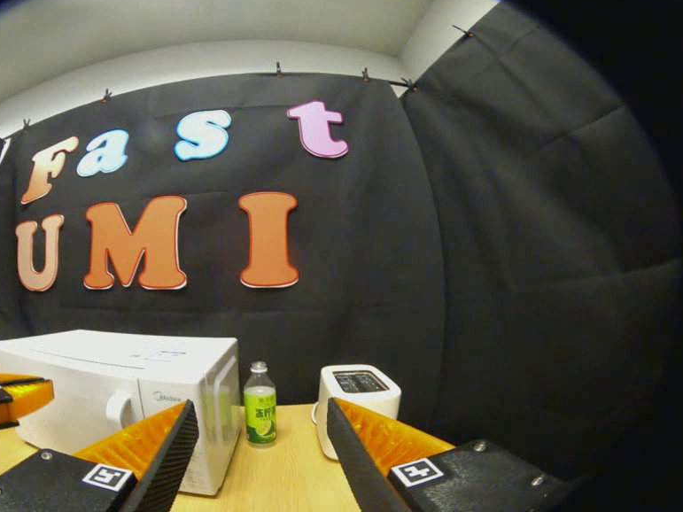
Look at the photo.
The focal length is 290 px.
From where the camera sits, does point [120, 285] lie nearer than point [345, 166]? Answer yes or no. yes
Depth of point [436, 460] from the viewer? 7.1 centimetres, roughly.
For this image, determine the depth of point [477, 146]. Estimated at 76.0 centimetres.
